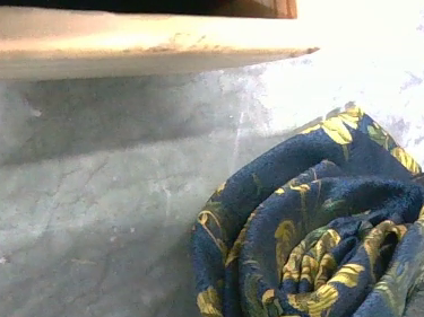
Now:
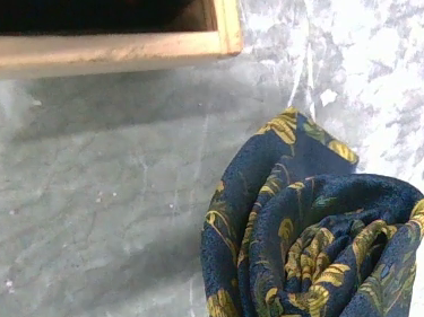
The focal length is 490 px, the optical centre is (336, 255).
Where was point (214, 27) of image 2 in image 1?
[290, 14]
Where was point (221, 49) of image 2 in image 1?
[298, 42]
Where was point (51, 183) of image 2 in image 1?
[53, 219]
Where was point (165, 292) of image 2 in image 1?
out of view
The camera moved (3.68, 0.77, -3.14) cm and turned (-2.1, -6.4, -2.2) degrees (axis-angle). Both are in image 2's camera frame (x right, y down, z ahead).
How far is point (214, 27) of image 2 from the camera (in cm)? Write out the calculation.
In image 1: (290, 14)
Lens distortion: small
With the camera's turn undone = (290, 14) rotated by (2.1, 6.4, 2.2) degrees = (354, -8)
Parallax in x = 354 - 214 = 140 px
Pixels from centre = 354 - 336 = 18 px
Depth = (focal length * move right - pixels from centre * move ahead) / parallax = (490 * 3.68 - 18 * (-3.14)) / 140 = (1803.2 - (-56.52)) / 140 = 1859.72 / 140 = 13.3 cm
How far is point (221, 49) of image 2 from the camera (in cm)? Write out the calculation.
In image 1: (298, 42)
Lens distortion: small
With the camera's turn undone = (298, 42) rotated by (2.1, 6.4, 2.2) degrees = (361, 20)
Parallax in x = 361 - 221 = 140 px
Pixels from centre = 361 - 336 = 25 px
Depth = (focal length * move right - pixels from centre * move ahead) / parallax = (490 * 3.68 - 25 * (-3.14)) / 140 = (1803.2 - (-78.5)) / 140 = 1881.7 / 140 = 13.4 cm
